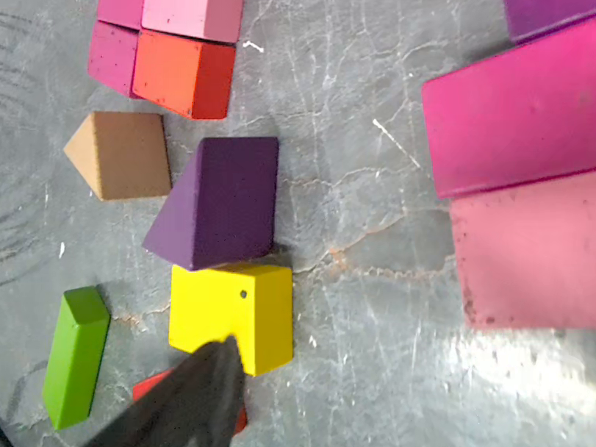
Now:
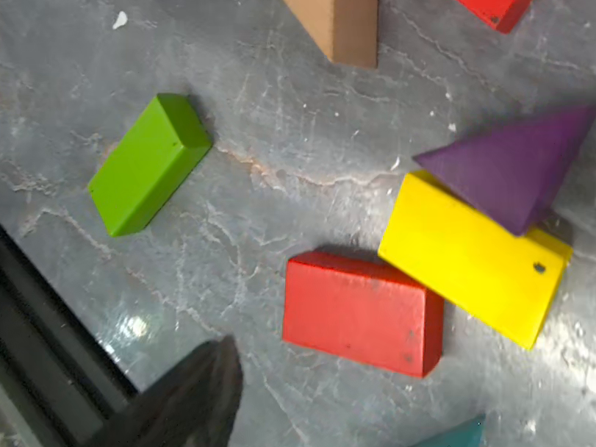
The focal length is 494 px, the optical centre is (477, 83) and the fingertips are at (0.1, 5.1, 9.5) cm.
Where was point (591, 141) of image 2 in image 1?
[281, 169]
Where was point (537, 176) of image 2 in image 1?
[190, 209]
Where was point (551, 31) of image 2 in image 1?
[245, 99]
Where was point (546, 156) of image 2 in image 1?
[193, 190]
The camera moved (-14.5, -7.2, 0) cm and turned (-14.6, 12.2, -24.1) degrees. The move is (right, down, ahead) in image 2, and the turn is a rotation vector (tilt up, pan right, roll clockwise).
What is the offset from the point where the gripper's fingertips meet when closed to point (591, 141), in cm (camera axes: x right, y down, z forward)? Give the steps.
In image 1: (281, 169)
Lens distortion: small
Without the rotation = (281, 169) rotated by (14.6, -12.2, 24.1) degrees = (152, -75)
Shift in x = 152 − 591 = -439 px
Pixels from centre = 152 − 477 = -325 px
Depth = (focal length × move right − pixels from centre × move ahead) ÷ shift = (494 × (-14.5) − (-325) × 0) ÷ (-439) = (-7163 − 0) ÷ (-439) = -7163 ÷ (-439) = 16.3 cm
Right of the camera = (x − centre x) × depth ÷ focal length = (591 − 477) × 16.3 ÷ 494 = 3.8 cm
Down from the camera = (y − centre y) × depth ÷ focal length = (141 − 83) × 16.3 ÷ 494 = 1.9 cm
Offset = (right, down, depth) − fingertips = (3.8, 1.9, 16.3) − (0.1, 5.1, 9.5) = (3.7, -3.2, 6.8) cm
Between the fingers? no
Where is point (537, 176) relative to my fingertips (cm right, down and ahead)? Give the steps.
In image 1: (190, 209)
Lens distortion: small
Without the rotation = (190, 209) rotated by (14.6, -12.2, 24.1) degrees = (24, -79)
Shift in x = 24 − 537 = -513 px
Pixels from centre = 24 − 477 = -453 px
Depth = (focal length × move right − pixels from centre × move ahead) ÷ shift = (494 × (-14.5) − (-453) × 0) ÷ (-513) = (-7163 − 0) ÷ (-513) = -7163 ÷ (-513) = 14.0 cm
Right of the camera = (x − centre x) × depth ÷ focal length = (537 − 477) × 14.0 ÷ 494 = 1.7 cm
Down from the camera = (y − centre y) × depth ÷ focal length = (176 − 83) × 14.0 ÷ 494 = 2.6 cm
Offset = (right, down, depth) − fingertips = (1.7, 2.6, 14.0) − (0.1, 5.1, 9.5) = (1.6, -2.5, 4.5) cm
Between the fingers? no
